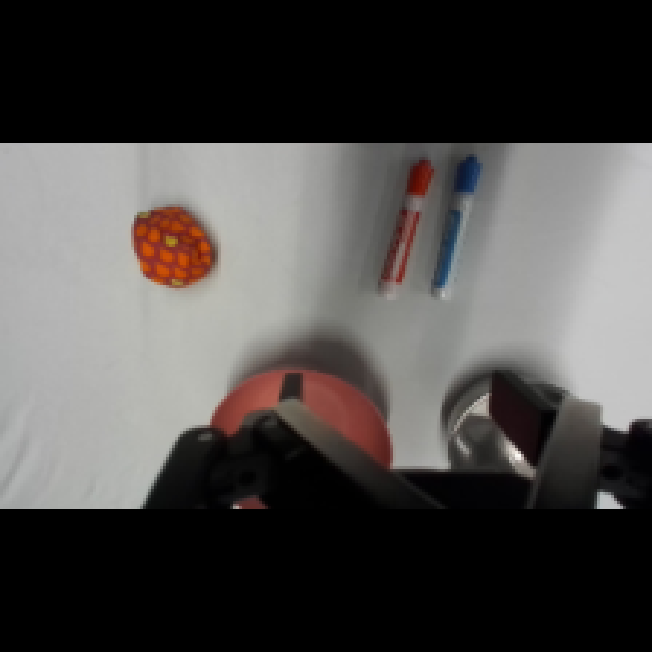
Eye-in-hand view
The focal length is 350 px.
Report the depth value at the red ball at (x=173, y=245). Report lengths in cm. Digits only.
29.0
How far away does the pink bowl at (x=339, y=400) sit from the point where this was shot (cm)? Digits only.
36.8
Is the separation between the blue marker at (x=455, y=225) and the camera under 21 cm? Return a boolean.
False
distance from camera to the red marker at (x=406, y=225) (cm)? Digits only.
31.1
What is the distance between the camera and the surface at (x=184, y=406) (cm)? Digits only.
38.7
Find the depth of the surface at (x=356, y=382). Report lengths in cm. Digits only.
36.9
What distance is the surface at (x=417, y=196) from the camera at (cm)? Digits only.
30.6
